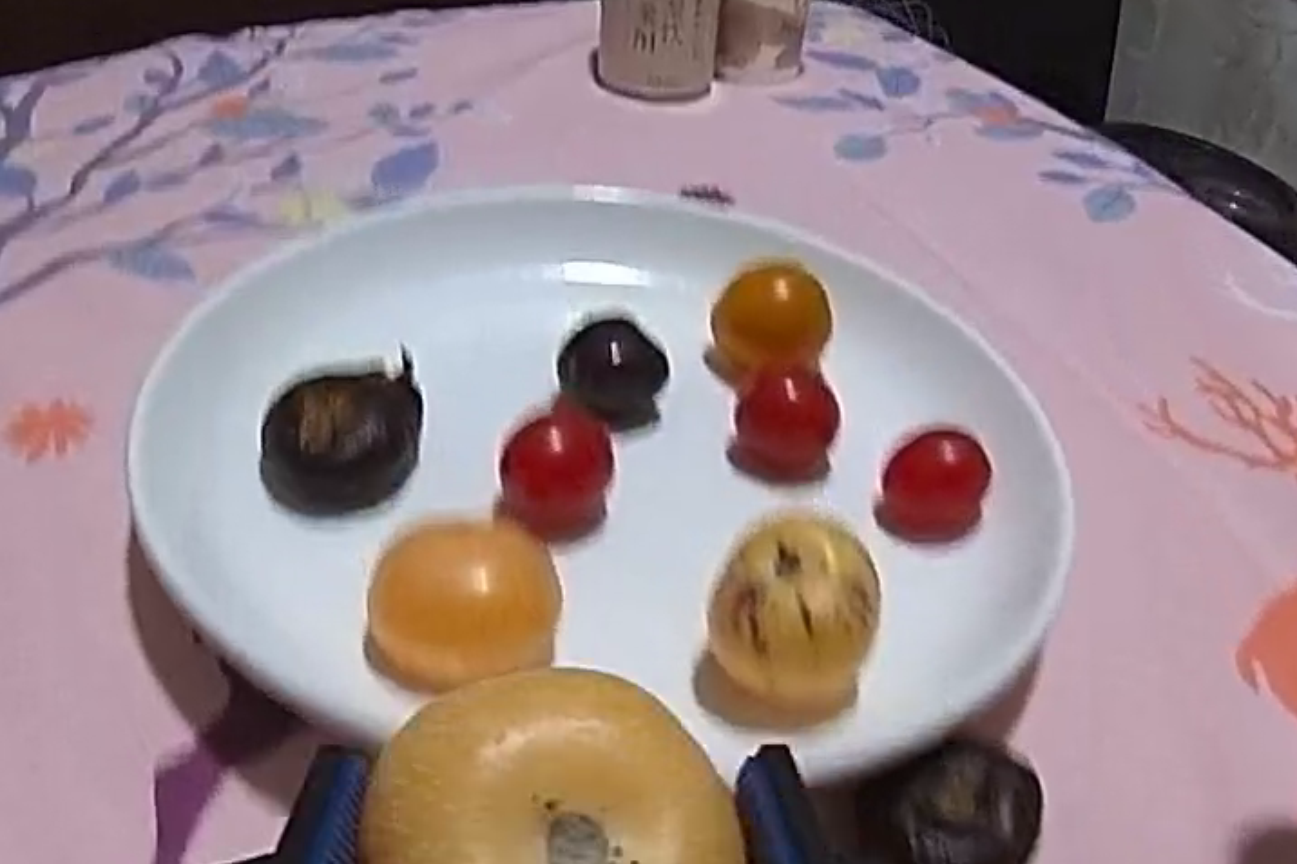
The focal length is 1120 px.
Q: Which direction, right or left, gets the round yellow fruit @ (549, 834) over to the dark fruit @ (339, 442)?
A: left
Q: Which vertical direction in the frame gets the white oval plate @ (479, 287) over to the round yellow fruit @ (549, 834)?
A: down
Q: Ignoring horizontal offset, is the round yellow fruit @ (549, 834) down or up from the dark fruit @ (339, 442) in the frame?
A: down
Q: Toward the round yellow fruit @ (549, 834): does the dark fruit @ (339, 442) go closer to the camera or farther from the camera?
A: closer
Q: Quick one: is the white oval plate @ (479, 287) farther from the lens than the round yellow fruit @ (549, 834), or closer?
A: farther
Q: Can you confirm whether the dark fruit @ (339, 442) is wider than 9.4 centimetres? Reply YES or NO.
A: NO
